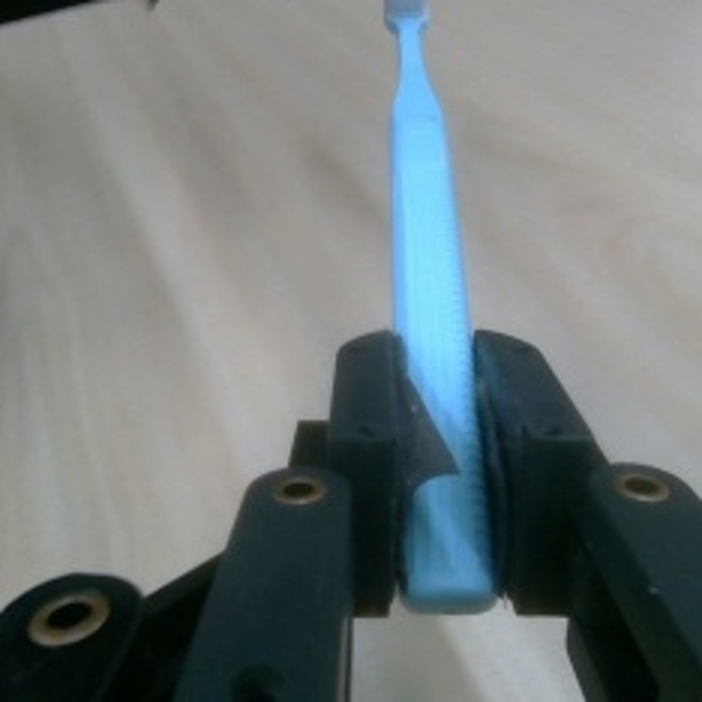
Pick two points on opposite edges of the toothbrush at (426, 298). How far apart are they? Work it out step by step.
True size ~ 1.1 cm
Edges: (393, 299), (465, 297)
Size in the image = sqrt((465 - 393)**2 + (299 - 297)**2) = 72 px
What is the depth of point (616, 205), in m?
0.236
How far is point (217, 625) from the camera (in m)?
0.050
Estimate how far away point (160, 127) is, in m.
0.301
